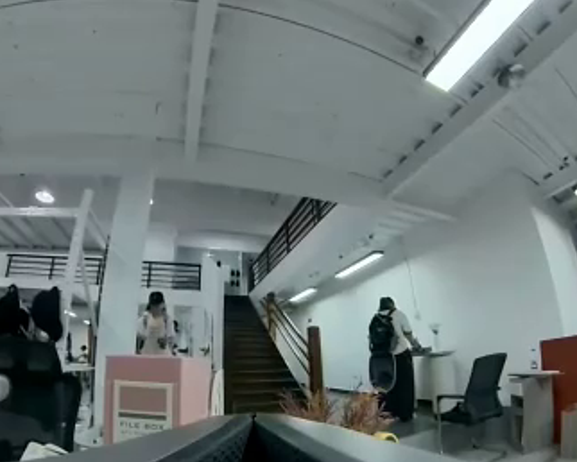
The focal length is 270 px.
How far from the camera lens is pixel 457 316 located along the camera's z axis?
9.890 ft

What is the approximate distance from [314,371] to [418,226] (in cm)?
261.8

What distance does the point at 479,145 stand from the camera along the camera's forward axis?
8.136 feet

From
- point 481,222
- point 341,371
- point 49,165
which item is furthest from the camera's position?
point 341,371

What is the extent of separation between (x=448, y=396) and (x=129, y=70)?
3.713m

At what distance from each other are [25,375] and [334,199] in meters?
2.698

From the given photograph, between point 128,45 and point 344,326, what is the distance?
16.670 ft

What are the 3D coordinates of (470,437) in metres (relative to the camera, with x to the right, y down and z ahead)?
(2.026, 2.092, 2.153)

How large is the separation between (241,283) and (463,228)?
4034mm

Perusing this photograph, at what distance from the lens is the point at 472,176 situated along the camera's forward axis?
9.516 ft

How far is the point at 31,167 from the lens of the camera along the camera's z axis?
1.776m

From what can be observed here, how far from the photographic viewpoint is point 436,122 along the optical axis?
88.79 inches

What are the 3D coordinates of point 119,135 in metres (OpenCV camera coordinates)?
(-1.429, -0.876, 2.071)

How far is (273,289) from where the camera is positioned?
5240 millimetres

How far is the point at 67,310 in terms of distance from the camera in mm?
1050

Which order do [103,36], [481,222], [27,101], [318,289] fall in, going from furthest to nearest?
1. [318,289]
2. [481,222]
3. [27,101]
4. [103,36]

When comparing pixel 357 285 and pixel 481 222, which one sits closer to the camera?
pixel 481 222

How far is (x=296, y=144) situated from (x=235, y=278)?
362.0 centimetres

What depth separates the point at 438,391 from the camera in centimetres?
284.7

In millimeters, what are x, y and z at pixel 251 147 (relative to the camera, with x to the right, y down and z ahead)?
(-323, -764, 2457)

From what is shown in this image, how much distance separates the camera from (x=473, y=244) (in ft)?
9.945

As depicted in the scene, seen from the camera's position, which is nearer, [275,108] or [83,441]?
[83,441]

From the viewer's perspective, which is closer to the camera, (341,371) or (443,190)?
(443,190)
